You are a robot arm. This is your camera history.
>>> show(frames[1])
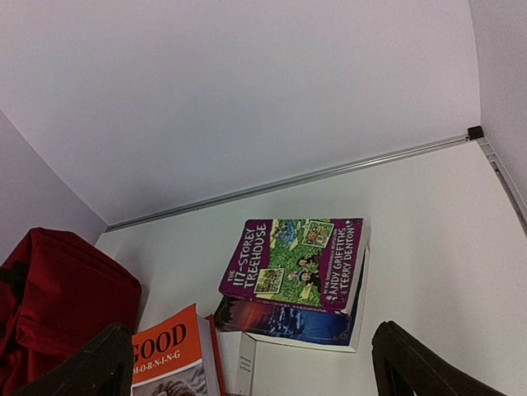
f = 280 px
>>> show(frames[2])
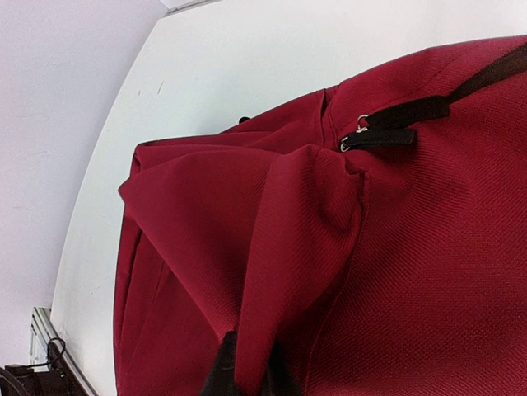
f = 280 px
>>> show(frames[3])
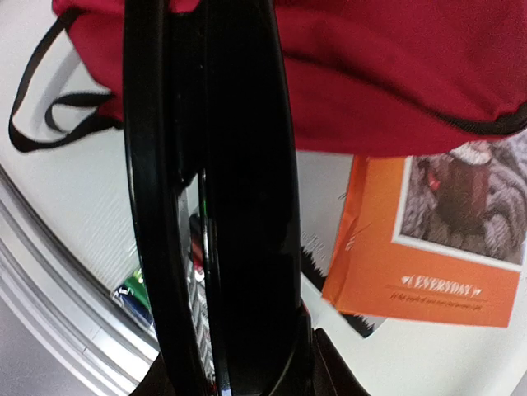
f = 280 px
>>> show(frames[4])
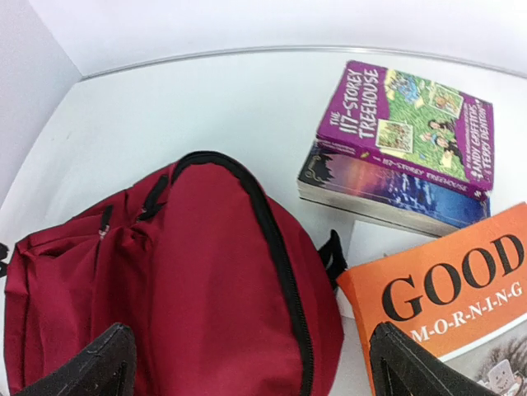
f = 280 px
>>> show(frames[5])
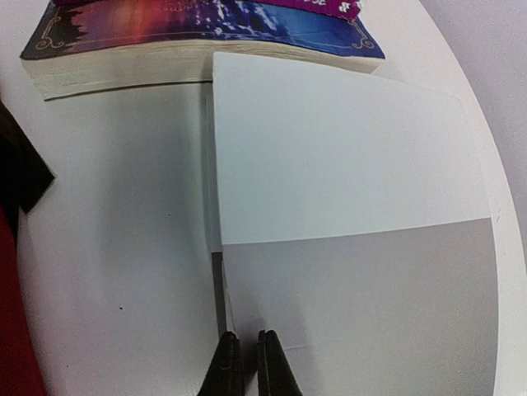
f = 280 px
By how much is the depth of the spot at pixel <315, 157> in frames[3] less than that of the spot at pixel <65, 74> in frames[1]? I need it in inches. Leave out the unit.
12.7
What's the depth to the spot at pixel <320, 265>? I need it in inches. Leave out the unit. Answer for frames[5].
5.0
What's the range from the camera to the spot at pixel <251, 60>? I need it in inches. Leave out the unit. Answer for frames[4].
18.1
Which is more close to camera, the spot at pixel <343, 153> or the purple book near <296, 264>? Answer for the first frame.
purple book near <296, 264>
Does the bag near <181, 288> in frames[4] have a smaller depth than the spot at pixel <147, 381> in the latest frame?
No
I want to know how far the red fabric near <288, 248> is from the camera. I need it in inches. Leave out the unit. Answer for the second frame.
4.1
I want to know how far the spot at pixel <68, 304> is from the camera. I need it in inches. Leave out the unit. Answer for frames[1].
15.9
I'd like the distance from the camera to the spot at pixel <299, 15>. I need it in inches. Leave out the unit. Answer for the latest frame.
6.0
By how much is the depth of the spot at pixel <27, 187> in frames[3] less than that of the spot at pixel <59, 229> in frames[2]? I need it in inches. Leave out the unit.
10.8
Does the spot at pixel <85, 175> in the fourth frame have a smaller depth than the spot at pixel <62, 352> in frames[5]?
No
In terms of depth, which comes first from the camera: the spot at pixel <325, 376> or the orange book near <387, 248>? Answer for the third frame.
spot at pixel <325, 376>
